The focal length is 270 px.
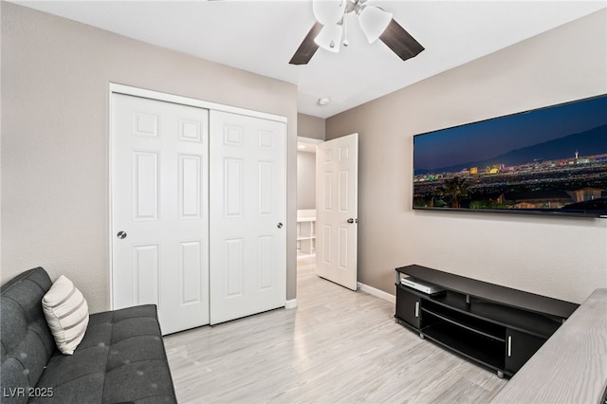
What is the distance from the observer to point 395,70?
8.82 ft

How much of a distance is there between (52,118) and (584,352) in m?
3.22

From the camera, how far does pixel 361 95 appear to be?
3346 millimetres

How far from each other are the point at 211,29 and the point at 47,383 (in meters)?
2.37

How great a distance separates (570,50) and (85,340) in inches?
146

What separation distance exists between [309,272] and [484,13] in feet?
12.6

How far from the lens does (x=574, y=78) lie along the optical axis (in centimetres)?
191

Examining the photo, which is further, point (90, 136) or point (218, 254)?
point (218, 254)

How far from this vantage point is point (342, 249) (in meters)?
3.75

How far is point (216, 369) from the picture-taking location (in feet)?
6.50

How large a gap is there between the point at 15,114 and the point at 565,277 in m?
4.01

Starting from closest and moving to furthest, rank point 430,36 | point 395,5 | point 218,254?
point 395,5, point 430,36, point 218,254

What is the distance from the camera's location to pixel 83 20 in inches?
78.9

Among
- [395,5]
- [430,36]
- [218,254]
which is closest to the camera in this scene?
[395,5]

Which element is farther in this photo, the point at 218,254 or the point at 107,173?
the point at 218,254

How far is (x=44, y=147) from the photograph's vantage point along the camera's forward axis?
1.90 metres

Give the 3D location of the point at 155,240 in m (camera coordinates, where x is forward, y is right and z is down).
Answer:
(2.36, -1.31, 0.34)

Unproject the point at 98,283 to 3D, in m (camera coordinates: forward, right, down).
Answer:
(2.10, -1.61, 0.64)

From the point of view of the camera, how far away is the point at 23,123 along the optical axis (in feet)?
6.03

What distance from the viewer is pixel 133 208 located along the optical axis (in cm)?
226

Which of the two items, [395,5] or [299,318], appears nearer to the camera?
[395,5]

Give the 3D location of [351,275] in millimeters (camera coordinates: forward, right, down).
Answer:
(3619, 647, 993)

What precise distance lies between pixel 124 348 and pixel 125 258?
3.19 ft
